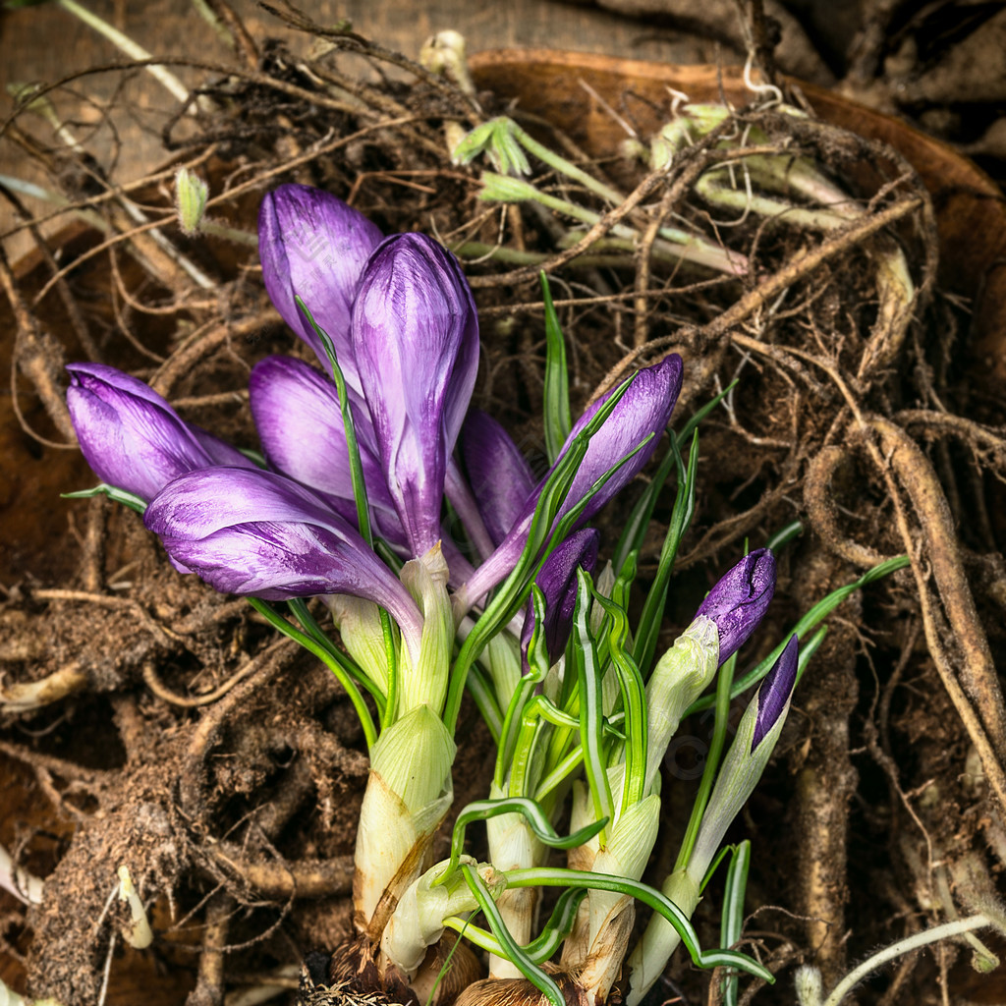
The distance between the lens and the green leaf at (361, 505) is 0.18 m.
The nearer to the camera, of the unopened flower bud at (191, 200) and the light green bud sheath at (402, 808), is the light green bud sheath.
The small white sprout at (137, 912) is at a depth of 0.20 m.
